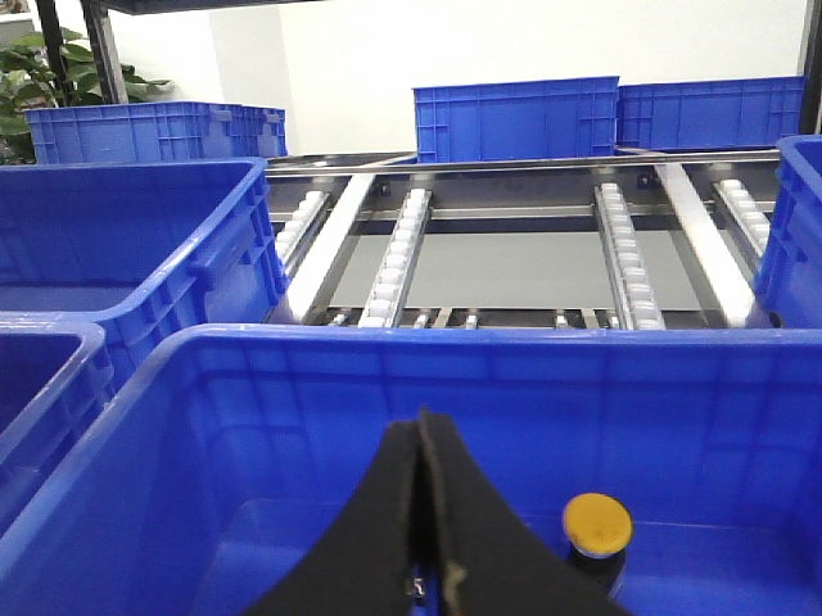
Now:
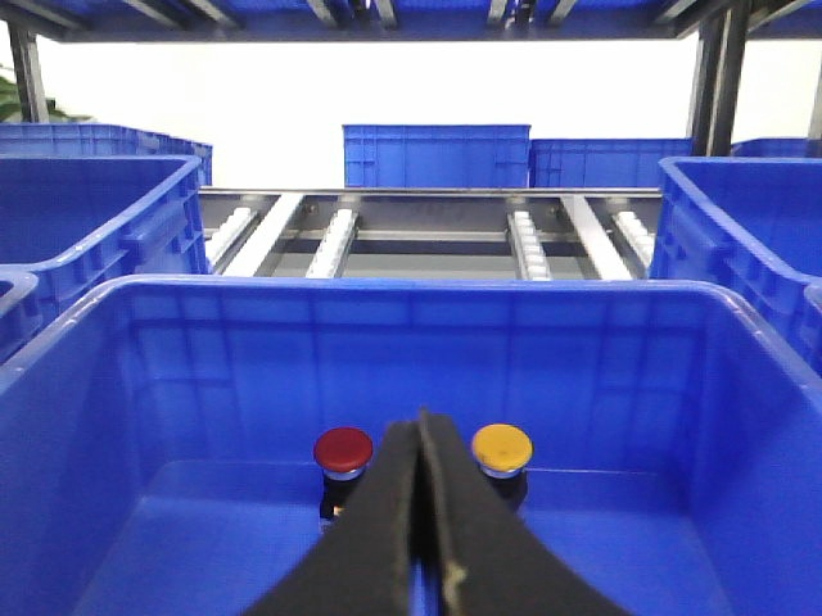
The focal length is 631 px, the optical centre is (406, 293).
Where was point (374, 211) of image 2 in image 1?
[448, 188]
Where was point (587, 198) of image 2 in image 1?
[684, 165]
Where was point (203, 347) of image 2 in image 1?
[273, 396]
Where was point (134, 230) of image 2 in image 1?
[201, 255]
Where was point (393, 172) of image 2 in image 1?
[468, 135]
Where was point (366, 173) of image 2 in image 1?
[439, 139]
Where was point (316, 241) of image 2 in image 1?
[390, 223]
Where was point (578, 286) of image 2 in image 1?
[686, 339]
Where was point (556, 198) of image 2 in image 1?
[649, 166]
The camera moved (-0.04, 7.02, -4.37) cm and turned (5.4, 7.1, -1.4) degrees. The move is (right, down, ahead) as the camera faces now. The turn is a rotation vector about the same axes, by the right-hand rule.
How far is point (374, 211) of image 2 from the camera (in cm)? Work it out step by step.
Match in image 1: (448, 188)
Lens distortion: small
Without the rotation = (448, 188) rotated by (-5.4, -7.1, 1.4) degrees = (371, 249)
Disparity in y = 249 - 211 = 38 px
Pixels from centre = 249 - 293 = -44 px
Depth = (focal length × move down - pixels from centre × move ahead) / disparity = (631 × 7.02 - (-44) × (-4.37)) / 38 = (4429.62 - 192.28) / 38 = 4237.34 / 38 = 111.5 cm
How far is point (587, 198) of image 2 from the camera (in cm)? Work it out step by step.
Match in image 1: (684, 165)
Lens distortion: small
Without the rotation = (684, 165) rotated by (-5.4, -7.1, 1.4) degrees = (594, 236)
Disparity in y = 236 - 198 = 38 px
Pixels from centre = 236 - 293 = -57 px
Depth = (focal length × move down - pixels from centre × move ahead) / disparity = (631 × 7.02 - (-57) × (-4.37)) / 38 = (4429.62 - 249.09) / 38 = 4180.53 / 38 = 110.0 cm
